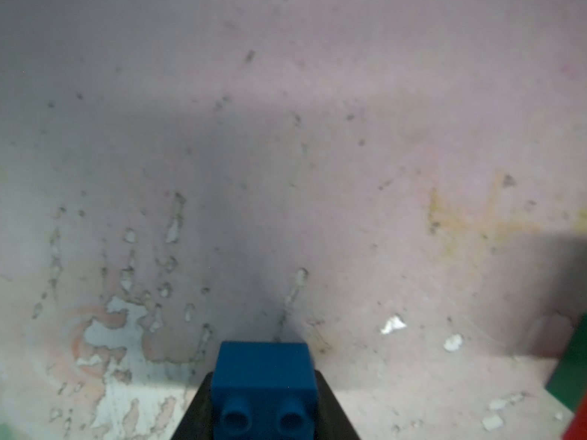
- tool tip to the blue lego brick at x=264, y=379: 2.1 cm.
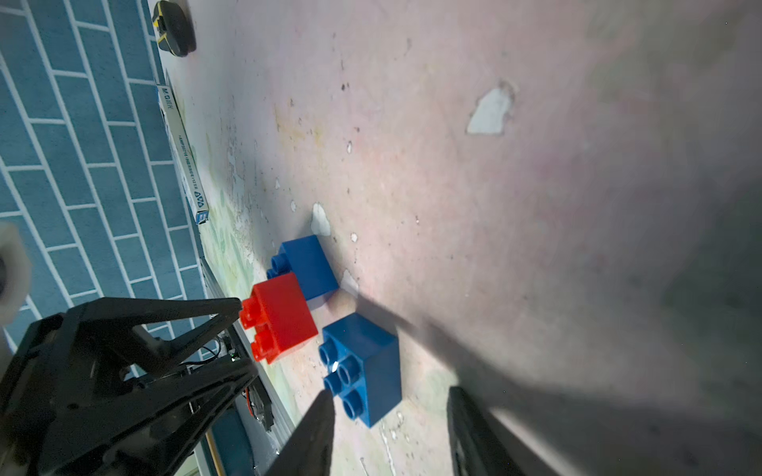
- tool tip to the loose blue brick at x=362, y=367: 1.2 cm.
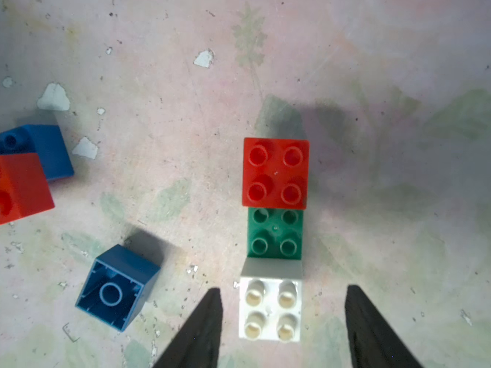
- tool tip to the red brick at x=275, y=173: 4.7 cm.
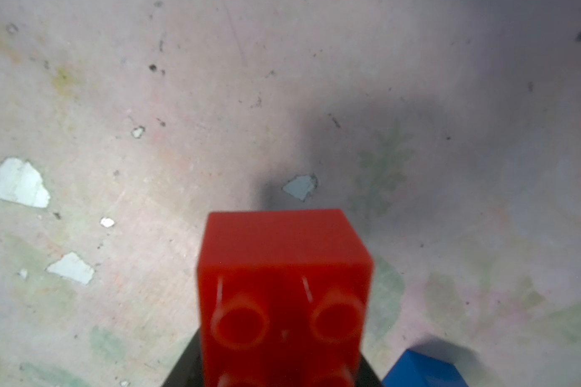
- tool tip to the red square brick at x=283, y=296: 4.7 cm.
